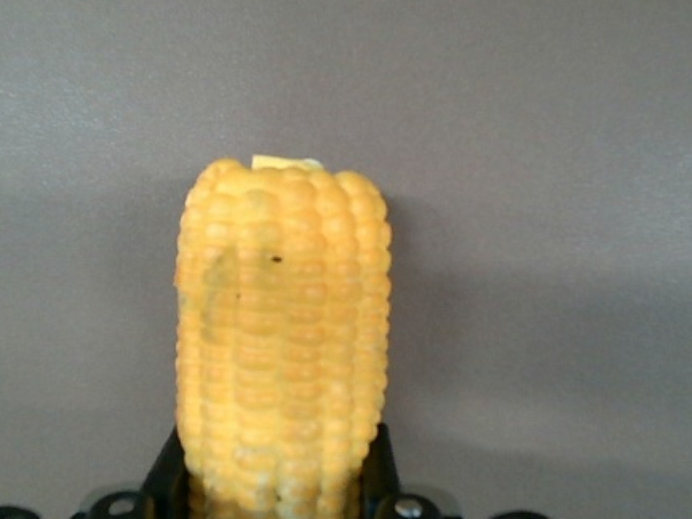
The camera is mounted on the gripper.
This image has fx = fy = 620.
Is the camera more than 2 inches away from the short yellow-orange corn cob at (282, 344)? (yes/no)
Yes
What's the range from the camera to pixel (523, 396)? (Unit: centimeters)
16.8
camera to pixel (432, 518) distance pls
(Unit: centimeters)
11.6
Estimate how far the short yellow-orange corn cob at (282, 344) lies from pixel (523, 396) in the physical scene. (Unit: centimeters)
7.5
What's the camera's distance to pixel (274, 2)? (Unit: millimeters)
162
